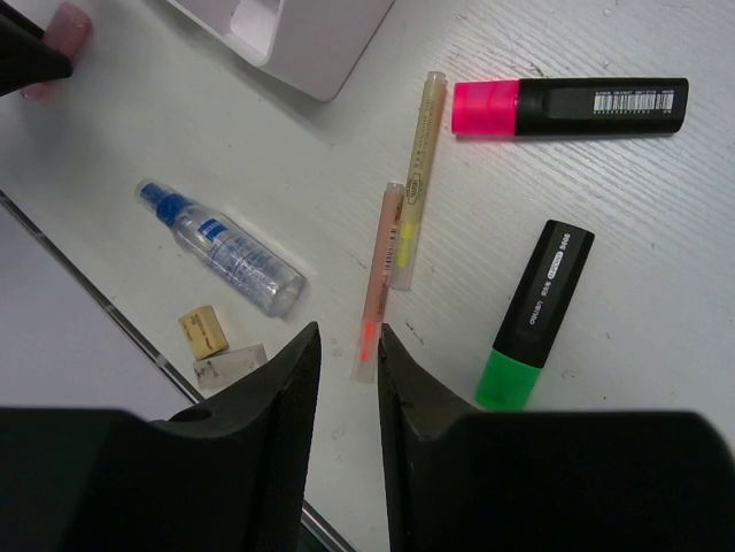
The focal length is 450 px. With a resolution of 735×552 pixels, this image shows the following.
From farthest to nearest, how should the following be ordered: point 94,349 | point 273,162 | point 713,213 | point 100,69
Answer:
point 94,349, point 100,69, point 273,162, point 713,213

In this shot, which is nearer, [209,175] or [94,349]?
[209,175]

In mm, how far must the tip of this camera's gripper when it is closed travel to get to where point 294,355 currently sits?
37

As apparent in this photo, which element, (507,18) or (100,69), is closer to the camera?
(507,18)

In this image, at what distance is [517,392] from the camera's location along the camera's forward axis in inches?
9.24

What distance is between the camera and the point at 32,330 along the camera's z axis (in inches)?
15.30

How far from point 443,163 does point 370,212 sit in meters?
0.051

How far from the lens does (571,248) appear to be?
8.69 inches

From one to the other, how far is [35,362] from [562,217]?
43.7 centimetres

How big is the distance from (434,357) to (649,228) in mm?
129

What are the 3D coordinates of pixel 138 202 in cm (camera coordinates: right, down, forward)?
(-17.1, -5.9, 33.2)

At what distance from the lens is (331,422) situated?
0.959 ft

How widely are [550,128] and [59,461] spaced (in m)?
0.234

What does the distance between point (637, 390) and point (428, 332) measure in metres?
0.111

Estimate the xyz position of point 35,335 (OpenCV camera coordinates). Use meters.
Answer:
(-0.290, 0.046, 0.388)

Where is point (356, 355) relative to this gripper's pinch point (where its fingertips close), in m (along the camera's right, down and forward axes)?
(-0.001, 0.029, 0.131)

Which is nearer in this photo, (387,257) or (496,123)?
(496,123)

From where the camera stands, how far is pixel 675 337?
0.714ft

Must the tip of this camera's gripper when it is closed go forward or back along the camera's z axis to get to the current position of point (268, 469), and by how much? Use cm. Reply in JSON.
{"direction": "back", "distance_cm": 7.6}

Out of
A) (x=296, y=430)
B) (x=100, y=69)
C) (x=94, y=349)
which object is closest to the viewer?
(x=296, y=430)

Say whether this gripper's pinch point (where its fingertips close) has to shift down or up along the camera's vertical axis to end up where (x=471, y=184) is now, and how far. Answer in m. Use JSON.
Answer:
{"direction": "up", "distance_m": 0.070}

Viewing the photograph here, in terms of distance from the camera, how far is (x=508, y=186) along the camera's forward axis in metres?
0.239

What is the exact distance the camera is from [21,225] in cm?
38.2

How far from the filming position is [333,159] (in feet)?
0.895

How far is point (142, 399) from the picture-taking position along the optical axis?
34.7 centimetres

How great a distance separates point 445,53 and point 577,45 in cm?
6.6

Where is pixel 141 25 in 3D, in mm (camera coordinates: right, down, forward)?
(-160, -182, 315)
